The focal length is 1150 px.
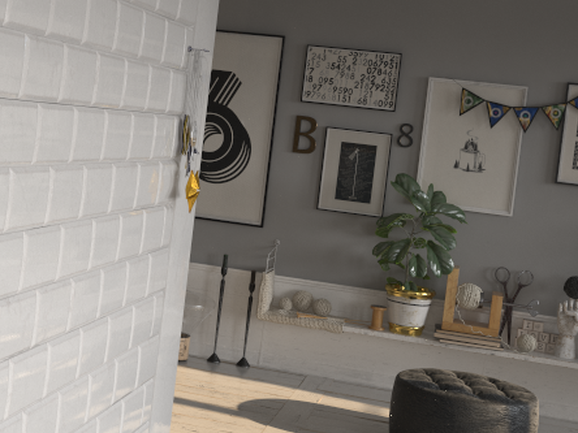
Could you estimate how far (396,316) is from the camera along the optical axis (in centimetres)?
705

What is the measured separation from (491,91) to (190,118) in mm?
4269

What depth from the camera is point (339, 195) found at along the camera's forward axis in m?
7.33

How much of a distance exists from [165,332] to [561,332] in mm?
4250

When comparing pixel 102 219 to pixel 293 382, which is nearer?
pixel 102 219

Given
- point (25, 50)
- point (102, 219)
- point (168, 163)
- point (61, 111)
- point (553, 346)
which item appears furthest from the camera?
point (553, 346)

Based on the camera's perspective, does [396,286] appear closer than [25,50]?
No

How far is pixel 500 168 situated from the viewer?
23.5 ft

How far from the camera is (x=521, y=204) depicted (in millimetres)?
7175

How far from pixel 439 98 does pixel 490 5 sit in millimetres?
637

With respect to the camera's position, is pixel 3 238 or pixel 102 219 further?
pixel 102 219

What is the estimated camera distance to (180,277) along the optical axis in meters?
3.29

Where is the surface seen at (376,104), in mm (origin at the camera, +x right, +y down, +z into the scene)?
(543, -701, 7258)

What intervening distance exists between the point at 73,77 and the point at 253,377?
506 cm

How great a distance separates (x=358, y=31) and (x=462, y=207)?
126cm

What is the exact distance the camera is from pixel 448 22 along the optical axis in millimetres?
7176

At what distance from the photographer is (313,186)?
7.38 m

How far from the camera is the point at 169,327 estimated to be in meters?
3.25

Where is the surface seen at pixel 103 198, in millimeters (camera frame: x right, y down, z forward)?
(-407, -39, 2508)

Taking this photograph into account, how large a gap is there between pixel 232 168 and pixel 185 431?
2177mm

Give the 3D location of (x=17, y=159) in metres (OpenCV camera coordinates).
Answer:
(-0.48, -0.10, 2.01)

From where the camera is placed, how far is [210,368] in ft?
23.7

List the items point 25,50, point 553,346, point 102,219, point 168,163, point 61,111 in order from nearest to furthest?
point 25,50
point 61,111
point 102,219
point 168,163
point 553,346
